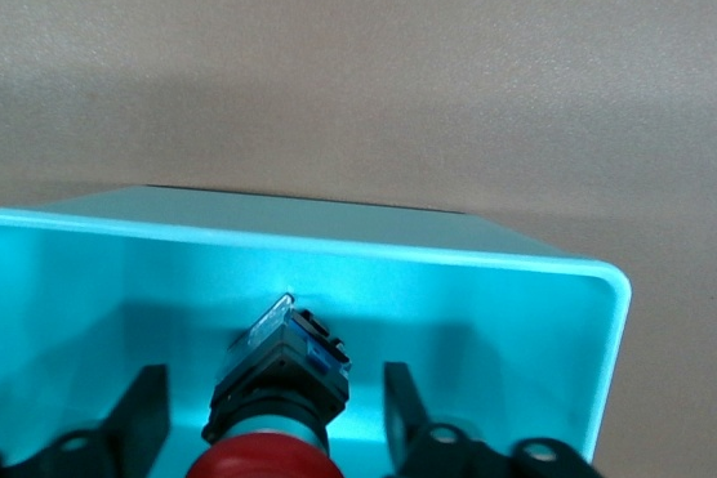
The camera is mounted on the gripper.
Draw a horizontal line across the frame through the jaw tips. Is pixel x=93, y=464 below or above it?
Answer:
below
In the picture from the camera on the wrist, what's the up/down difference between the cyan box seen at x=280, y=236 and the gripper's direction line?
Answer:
up 5.9 cm
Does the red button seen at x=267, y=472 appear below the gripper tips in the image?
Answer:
yep
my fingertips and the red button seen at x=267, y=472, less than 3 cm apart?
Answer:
nope
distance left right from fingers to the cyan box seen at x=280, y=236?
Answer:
right 0.4 cm
